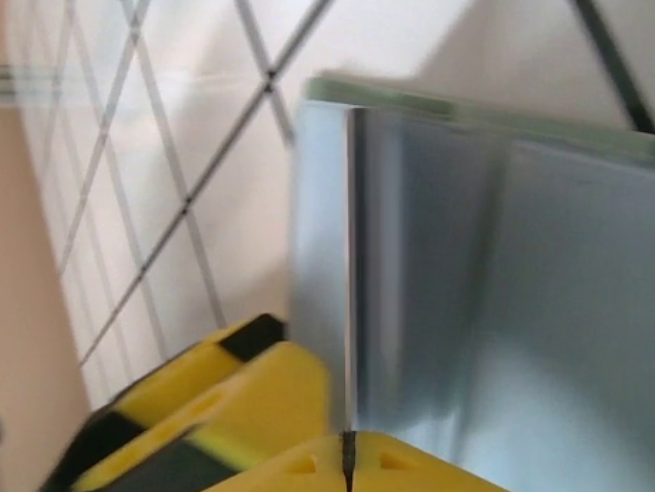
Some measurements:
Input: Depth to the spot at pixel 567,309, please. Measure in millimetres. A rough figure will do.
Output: 102 mm
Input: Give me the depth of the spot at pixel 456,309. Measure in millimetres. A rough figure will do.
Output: 124 mm
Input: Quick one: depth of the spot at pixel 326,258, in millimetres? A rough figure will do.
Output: 155 mm
